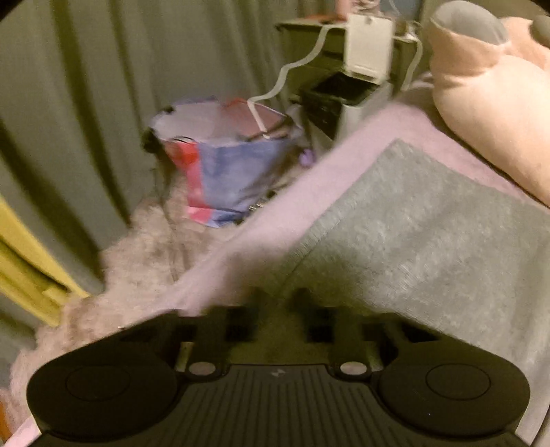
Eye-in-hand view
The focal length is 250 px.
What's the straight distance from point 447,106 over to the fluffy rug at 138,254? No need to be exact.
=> 840 millimetres.
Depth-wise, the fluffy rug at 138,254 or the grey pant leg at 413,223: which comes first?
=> The grey pant leg.
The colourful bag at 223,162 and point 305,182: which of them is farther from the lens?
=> The colourful bag at 223,162.
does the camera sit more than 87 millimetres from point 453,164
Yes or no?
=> Yes.
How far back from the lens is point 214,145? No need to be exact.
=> 567 millimetres.
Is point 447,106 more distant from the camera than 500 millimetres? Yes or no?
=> No.
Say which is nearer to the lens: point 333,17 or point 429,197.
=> Point 429,197.
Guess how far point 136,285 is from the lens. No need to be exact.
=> 663 millimetres.
